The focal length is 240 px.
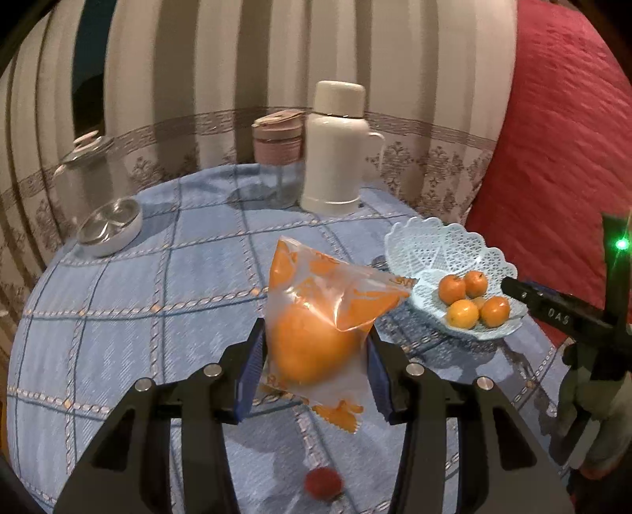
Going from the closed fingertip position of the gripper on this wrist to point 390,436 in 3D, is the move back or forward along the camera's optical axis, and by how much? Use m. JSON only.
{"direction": "forward", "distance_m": 0.029}

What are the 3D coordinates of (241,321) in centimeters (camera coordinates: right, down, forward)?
(-7.7, 6.5, 25.0)

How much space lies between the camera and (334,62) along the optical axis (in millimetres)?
433

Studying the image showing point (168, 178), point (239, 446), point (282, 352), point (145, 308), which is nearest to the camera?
point (282, 352)

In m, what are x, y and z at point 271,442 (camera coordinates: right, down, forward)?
(-0.034, 0.147, 0.155)

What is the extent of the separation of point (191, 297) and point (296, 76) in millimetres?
503

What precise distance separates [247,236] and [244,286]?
0.107 meters

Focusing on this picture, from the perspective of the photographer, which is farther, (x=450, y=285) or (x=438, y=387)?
(x=450, y=285)

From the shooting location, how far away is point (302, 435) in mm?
162

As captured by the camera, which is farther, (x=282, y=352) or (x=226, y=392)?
(x=282, y=352)

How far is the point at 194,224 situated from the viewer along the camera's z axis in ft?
1.272

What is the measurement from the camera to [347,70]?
488 mm

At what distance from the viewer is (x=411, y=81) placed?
533 millimetres

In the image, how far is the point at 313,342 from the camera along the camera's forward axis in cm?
9.3

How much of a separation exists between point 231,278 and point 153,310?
109mm

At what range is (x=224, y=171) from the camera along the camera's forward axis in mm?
474

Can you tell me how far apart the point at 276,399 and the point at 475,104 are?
1.052 metres

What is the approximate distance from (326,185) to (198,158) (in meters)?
0.329

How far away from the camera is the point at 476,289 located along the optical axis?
10.84 inches

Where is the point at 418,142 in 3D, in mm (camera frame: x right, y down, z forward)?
(351, -394, 693)

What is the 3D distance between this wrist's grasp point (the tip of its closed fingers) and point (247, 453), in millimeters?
131

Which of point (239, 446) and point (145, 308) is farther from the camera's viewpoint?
point (145, 308)

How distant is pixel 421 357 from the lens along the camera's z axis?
0.733 ft

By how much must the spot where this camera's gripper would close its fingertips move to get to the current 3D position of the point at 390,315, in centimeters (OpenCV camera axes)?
(9.0, 2.9, 13.9)

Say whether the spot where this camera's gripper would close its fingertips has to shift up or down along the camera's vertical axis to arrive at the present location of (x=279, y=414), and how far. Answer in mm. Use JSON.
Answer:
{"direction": "down", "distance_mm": 96}

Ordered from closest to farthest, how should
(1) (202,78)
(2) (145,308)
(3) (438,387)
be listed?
(3) (438,387), (2) (145,308), (1) (202,78)

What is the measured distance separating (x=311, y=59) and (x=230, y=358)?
604 millimetres
